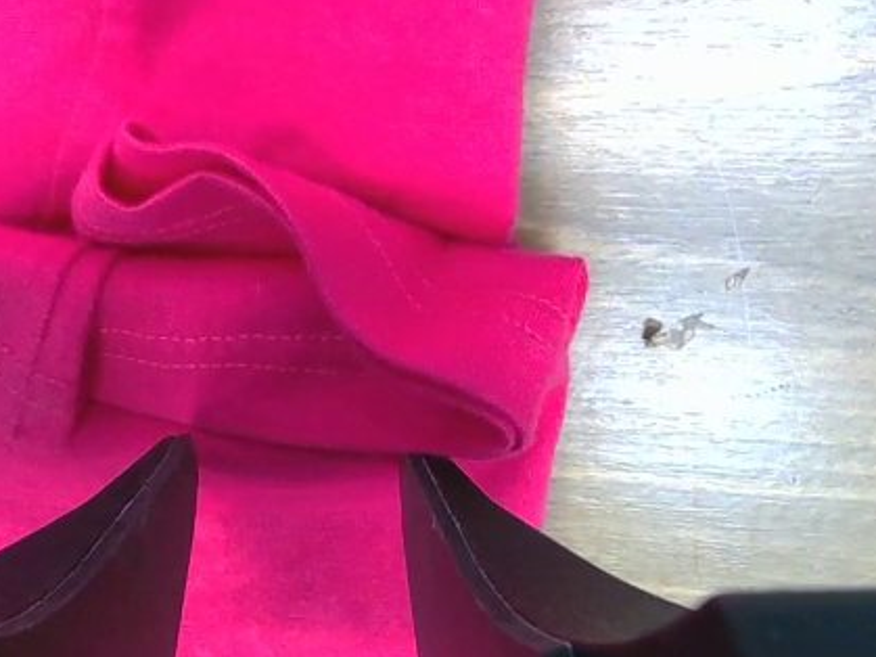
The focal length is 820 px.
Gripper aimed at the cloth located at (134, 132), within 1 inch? no
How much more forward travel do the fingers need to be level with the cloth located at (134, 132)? approximately 3.7 centimeters
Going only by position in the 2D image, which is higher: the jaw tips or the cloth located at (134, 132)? the cloth located at (134, 132)
